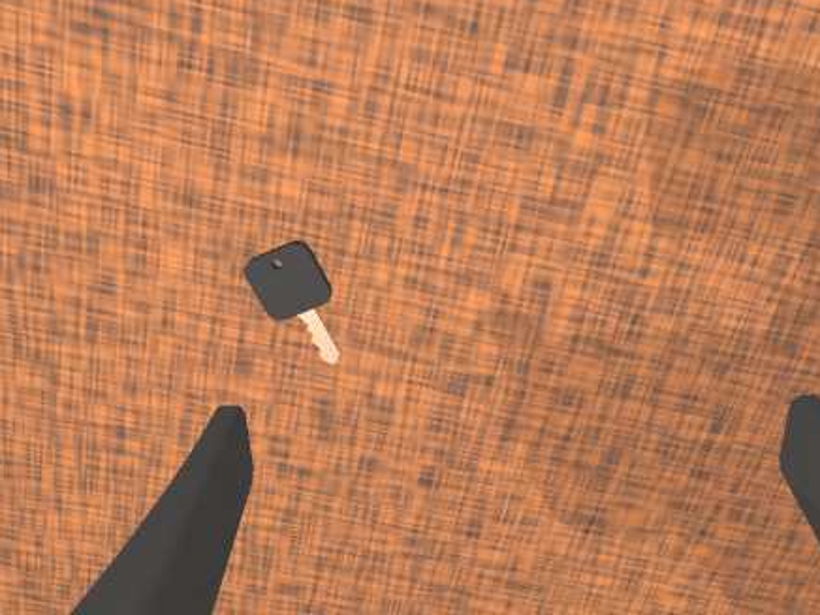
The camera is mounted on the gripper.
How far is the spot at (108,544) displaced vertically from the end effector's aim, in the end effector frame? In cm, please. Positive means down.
19.3
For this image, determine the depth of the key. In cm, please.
29.8
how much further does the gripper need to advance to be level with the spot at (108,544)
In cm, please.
17.7
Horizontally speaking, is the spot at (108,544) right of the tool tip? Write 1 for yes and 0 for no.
0
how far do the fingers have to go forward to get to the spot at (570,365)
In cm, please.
17.2
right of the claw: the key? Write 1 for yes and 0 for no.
0
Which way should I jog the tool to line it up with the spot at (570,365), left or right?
right
